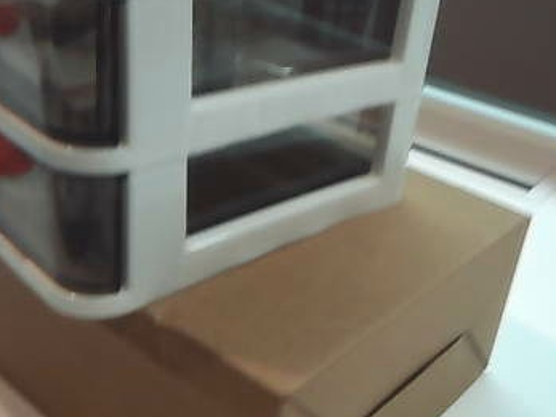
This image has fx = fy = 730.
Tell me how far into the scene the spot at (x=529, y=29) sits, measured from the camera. The camera is 624mm from the spot at (x=529, y=29).
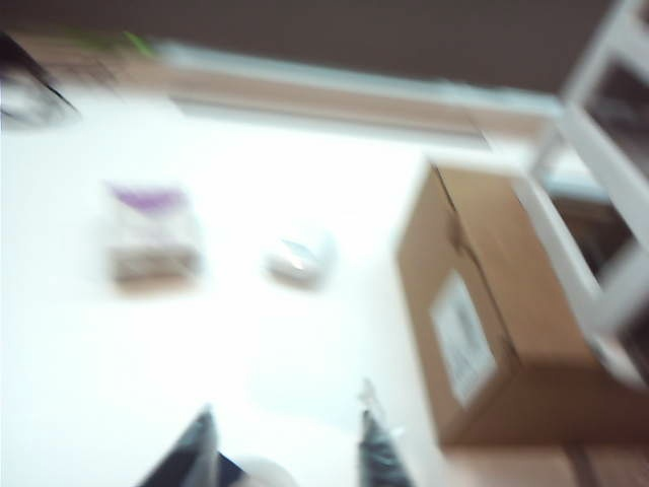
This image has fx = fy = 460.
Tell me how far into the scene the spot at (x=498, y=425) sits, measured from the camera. The camera is 237mm from the spot at (x=498, y=425).
